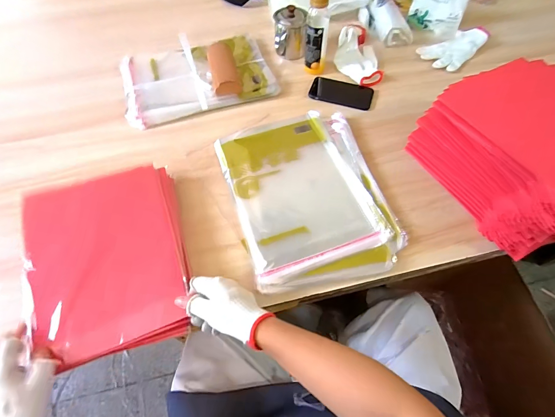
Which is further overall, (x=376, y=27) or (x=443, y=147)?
(x=376, y=27)

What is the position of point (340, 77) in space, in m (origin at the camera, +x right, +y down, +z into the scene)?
(0.162, -0.334, 0.789)

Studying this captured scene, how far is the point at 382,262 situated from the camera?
52.2 cm

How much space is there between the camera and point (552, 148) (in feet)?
1.50

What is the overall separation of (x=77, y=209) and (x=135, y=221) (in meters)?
0.09

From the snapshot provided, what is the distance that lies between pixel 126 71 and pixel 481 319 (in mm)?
1333

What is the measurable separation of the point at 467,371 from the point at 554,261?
726mm

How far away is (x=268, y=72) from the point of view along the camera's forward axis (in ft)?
2.49

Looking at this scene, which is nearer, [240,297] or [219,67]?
[240,297]

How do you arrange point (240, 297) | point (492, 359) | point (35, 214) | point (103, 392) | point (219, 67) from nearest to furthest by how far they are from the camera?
point (240, 297) < point (35, 214) < point (219, 67) < point (492, 359) < point (103, 392)

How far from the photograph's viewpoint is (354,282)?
0.52 m

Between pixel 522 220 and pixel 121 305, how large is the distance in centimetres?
63.4

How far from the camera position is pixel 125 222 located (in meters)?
0.52

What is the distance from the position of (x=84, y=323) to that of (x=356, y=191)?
0.49 m

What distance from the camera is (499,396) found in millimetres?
1007

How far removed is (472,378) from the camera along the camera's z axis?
40.85 inches

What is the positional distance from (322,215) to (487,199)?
0.952 ft

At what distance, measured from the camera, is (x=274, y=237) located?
560 mm

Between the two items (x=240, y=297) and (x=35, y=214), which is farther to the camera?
(x=35, y=214)

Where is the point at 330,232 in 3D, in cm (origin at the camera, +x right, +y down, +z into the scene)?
(9.6, 4.3, 55.7)

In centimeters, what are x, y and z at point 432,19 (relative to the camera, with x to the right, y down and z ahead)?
(42.2, -51.4, 82.8)

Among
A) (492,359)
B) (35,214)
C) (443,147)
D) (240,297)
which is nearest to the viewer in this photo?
(240,297)

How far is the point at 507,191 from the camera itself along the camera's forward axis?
1.610 feet
